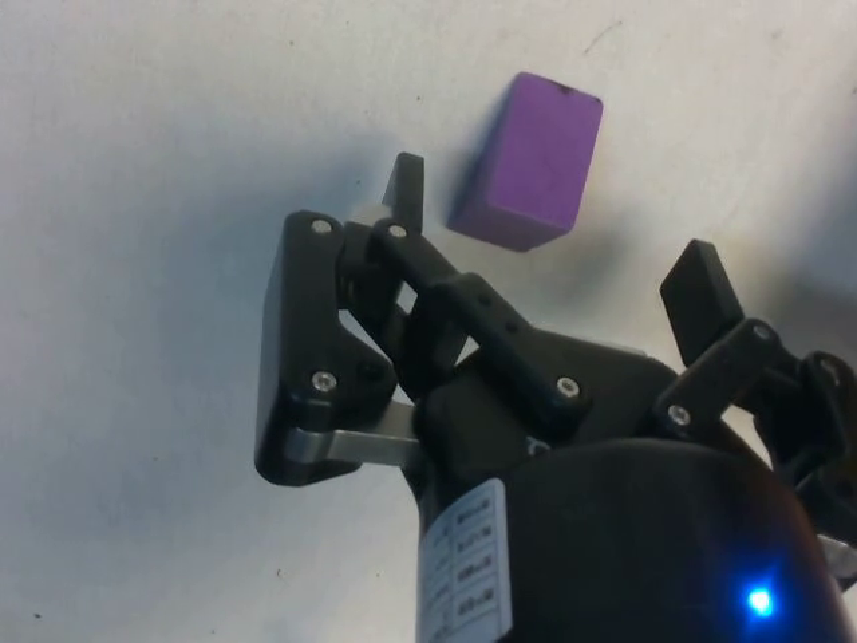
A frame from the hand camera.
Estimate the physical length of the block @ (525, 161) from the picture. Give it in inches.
Estimated 2.2 in.
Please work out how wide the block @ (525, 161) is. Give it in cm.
roughly 3.4 cm
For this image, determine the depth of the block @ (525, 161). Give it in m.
About 0.240 m.
